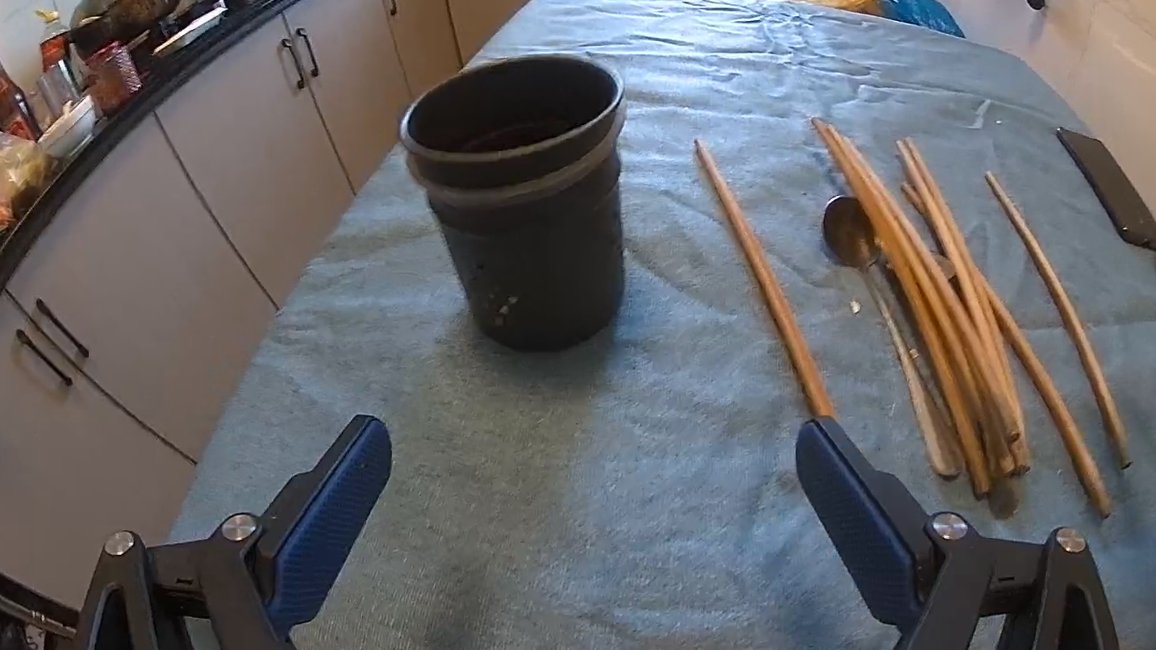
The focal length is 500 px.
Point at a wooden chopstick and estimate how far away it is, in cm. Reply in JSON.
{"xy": [807, 372], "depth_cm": 19.0}
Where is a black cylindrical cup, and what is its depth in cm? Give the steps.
Position in the image: (502, 136)
Edges: (512, 59), (512, 347)
Span in pixels = 347 - 59 = 288 px
Real span ≈ 12.3 cm
Depth = focal length * real span / span in pixels = 500 * 12.3 / 288 = 21.4 cm
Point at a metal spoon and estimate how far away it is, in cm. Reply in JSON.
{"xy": [847, 227], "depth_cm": 23.5}
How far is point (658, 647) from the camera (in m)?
0.125
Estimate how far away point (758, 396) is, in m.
0.190
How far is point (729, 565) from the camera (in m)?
0.144
